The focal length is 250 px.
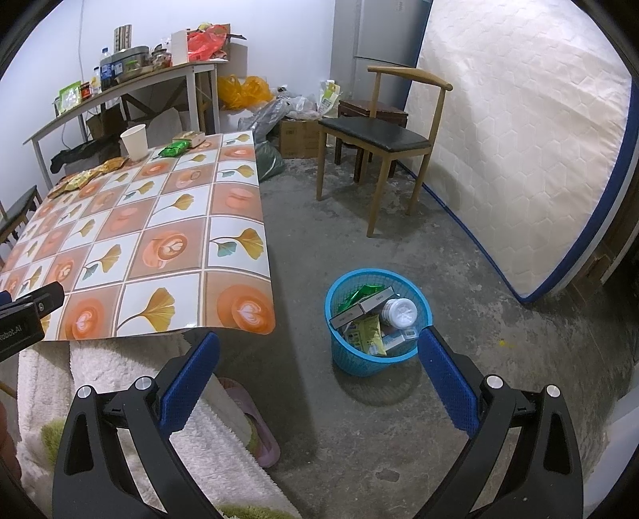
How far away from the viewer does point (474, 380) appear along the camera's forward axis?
66 mm

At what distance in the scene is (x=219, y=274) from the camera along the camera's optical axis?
235 millimetres

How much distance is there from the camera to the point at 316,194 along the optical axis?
47.55 inches

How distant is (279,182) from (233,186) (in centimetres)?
102.0

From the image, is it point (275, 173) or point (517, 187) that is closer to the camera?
point (517, 187)

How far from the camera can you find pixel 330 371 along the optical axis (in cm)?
63.3

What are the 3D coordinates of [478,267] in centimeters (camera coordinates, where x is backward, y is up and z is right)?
(-94.9, -1.4, 73.6)

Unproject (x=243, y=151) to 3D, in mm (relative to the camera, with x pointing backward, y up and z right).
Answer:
(-478, 245, -158)

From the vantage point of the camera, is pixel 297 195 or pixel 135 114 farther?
pixel 135 114

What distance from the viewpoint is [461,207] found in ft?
3.736

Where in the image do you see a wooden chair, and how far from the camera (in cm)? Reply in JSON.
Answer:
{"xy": [384, 135], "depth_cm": 83.6}

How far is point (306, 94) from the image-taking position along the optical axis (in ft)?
6.147

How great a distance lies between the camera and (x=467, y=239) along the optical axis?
1.085 meters

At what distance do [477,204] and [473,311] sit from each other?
574mm

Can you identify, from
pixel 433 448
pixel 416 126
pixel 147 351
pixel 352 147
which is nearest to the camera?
pixel 147 351

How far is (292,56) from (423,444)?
2621 mm

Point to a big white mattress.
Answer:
(518,140)

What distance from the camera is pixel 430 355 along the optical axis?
3.75 inches

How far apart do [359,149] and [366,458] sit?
1.375 m
